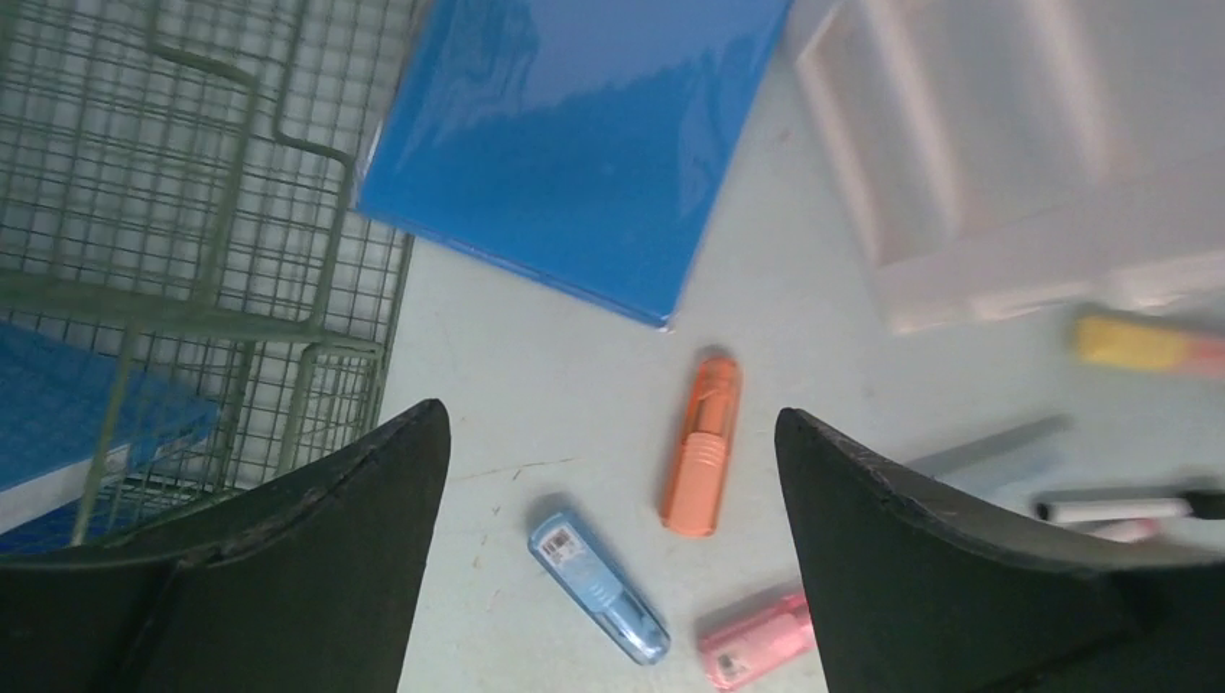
Query: If the photo is revealed on screen with an upward wipe, which of the orange highlighter at (704, 451) or the blue folder at (551, 155) shows up first?
Result: The orange highlighter
Query: Cropping slivers off the image's upper edge, which object is lost sooner, the orange highlighter at (704, 451) or the blue folder at (551, 155)?
Result: The blue folder
